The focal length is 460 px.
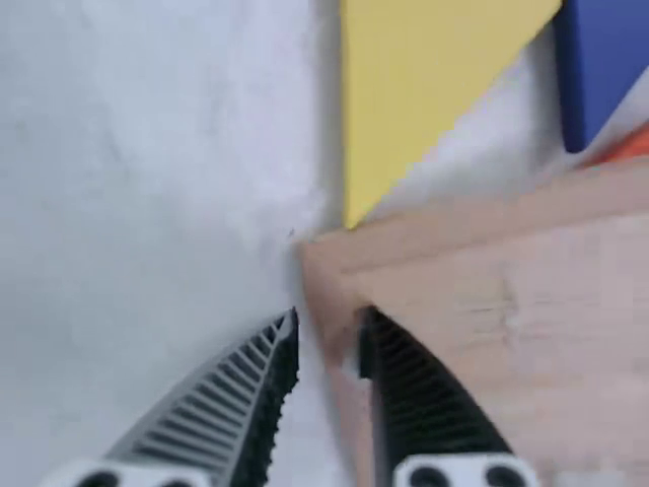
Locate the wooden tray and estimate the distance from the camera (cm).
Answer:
(487, 305), 13.9 cm

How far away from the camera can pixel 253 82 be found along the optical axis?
0.107m

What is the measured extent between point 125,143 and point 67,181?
0.018 meters

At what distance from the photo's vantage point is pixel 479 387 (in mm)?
149

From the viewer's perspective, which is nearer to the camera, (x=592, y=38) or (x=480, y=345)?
(x=592, y=38)

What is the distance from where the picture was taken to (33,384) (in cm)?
13.5

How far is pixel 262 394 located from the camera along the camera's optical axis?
9.8 cm

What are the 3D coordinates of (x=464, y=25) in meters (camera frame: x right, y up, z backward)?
(0.034, 0.048, -0.104)

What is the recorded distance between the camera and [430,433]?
89 mm

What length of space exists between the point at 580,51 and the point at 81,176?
12.1 cm

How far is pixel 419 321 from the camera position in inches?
5.55

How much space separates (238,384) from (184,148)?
57mm

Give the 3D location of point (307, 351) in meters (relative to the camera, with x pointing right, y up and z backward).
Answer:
(-0.002, -0.034, -0.140)

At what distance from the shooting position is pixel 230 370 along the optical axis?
0.337 feet

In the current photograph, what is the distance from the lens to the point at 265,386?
0.100m

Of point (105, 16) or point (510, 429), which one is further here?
point (510, 429)

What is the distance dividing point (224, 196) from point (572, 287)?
0.340 ft

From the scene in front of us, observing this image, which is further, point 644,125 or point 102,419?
point 102,419
